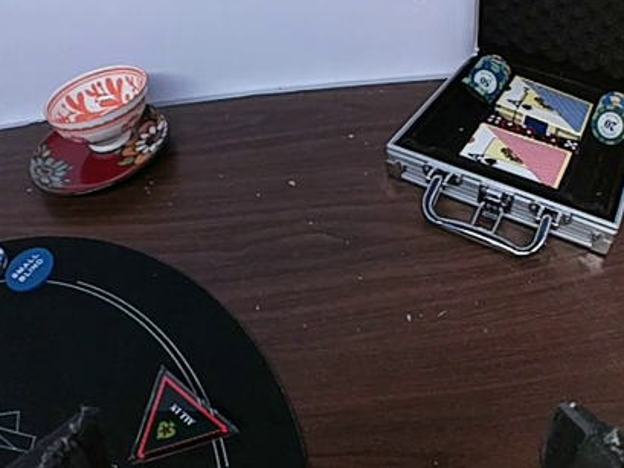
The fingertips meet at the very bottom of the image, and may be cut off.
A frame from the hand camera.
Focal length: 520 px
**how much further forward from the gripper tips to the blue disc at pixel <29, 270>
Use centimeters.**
~25.9 centimetres

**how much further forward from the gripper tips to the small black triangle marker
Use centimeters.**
~13.5 centimetres

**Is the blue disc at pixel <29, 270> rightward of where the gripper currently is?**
nope

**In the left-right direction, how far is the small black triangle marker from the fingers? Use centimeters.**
left: 9.1 centimetres

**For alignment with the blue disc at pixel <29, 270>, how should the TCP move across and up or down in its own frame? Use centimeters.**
left: 25.4 centimetres / down: 14.7 centimetres

